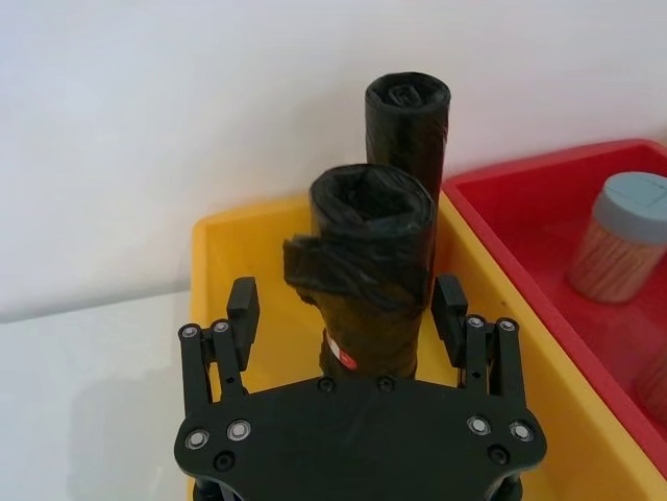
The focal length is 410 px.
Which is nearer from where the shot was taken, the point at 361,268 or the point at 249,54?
the point at 361,268

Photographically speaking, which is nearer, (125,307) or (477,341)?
(477,341)

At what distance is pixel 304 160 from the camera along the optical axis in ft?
1.08

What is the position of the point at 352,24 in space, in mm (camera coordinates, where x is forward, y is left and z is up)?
(265, -13, 148)

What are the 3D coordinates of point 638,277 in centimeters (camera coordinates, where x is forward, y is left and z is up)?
(29.4, -22.1, -1.8)

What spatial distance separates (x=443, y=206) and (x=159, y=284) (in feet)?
0.87

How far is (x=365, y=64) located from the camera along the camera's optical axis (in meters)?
0.28

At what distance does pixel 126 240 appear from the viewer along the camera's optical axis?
0.35 m

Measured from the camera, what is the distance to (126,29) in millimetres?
241

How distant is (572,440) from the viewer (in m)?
0.19

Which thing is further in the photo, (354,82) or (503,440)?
(354,82)

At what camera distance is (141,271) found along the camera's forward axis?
37.2 centimetres

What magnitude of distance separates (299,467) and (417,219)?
0.08 m

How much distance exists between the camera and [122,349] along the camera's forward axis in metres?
0.33

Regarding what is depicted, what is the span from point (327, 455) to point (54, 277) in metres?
0.35

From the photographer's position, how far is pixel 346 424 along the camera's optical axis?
4.26 inches

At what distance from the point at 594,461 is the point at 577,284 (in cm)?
17.9
